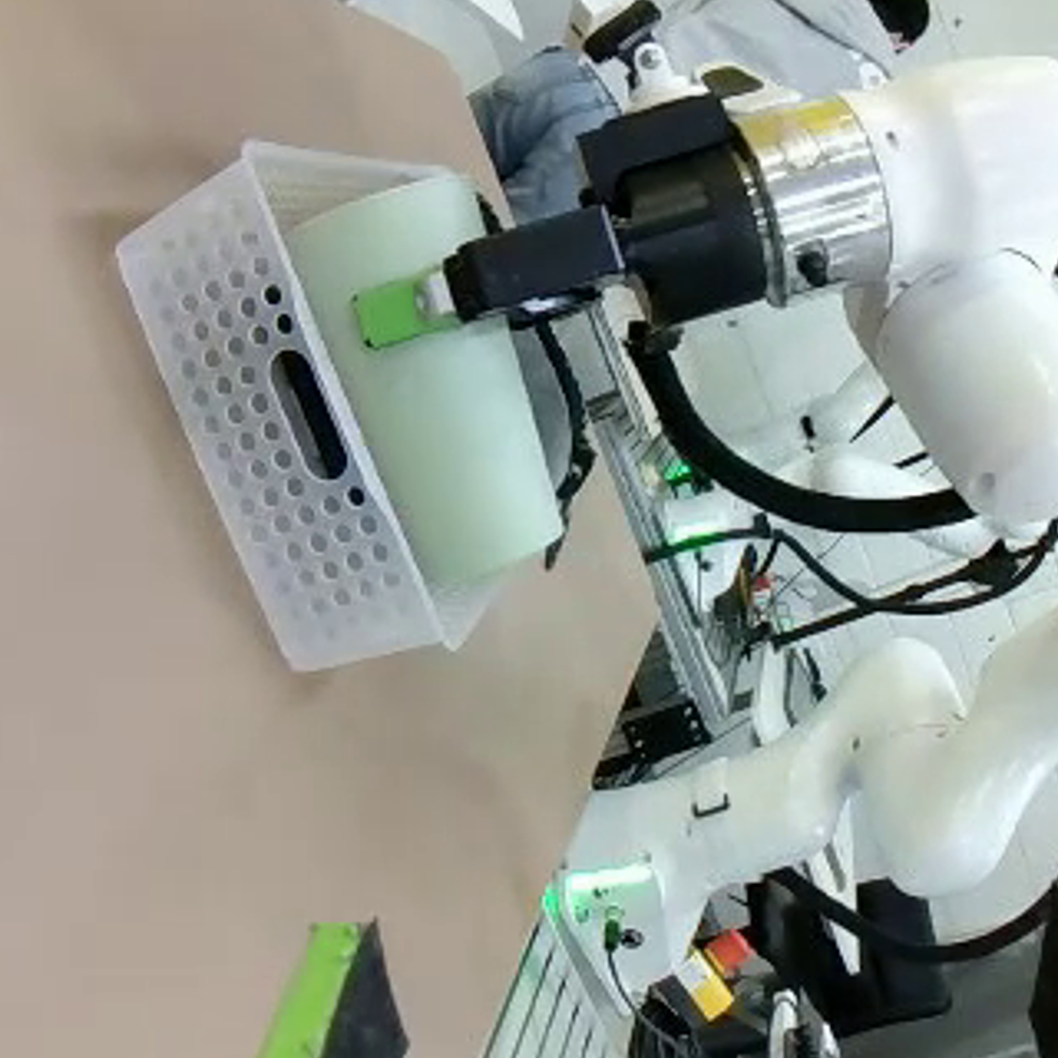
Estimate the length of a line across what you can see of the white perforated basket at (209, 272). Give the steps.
True size ~ 21.0 cm
Opposite edges: (270, 147), (340, 661)
Apparent size = sqrt((340 - 270)**2 + (661 - 147)**2) = 519 px
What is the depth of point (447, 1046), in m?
0.496
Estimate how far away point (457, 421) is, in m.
0.494
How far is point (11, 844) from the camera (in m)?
0.303
